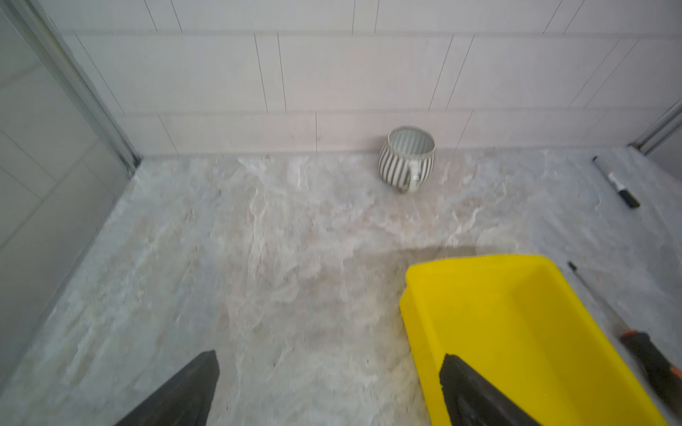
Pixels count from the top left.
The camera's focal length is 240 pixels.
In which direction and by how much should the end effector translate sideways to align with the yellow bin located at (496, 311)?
20.8 centimetres right
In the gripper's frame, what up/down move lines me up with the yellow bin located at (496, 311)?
15.1 centimetres down
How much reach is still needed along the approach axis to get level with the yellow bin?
16.1 centimetres
